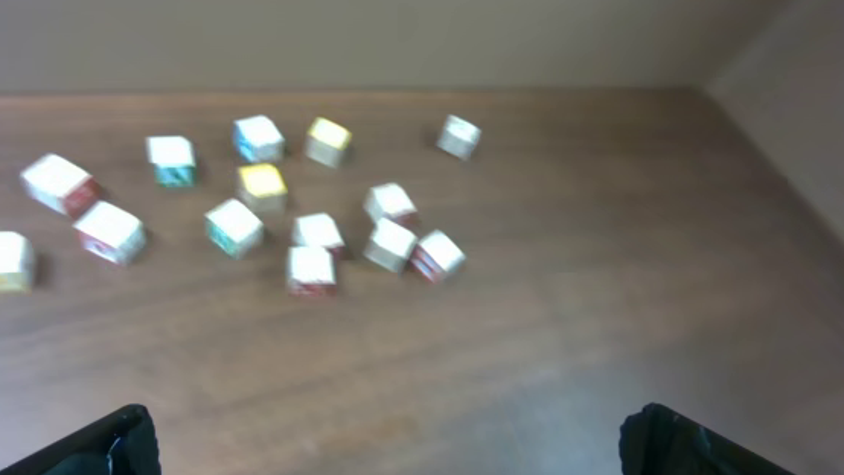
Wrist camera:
If the wrist camera rolled 180 degrees about its lens axis, on which side of the pale wooden cube seen at 389,248 would the plain-faced cube seen at 108,226 appear, left or right? Answer in JSON.
Answer: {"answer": "right"}
In image coordinates where x increases rightward, what sign, negative or positive, does the horizontal displacement from the pale wooden cube seen at 389,248 to the plain-faced cube seen at 108,226 have? Answer in JSON.
Answer: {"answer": "negative"}
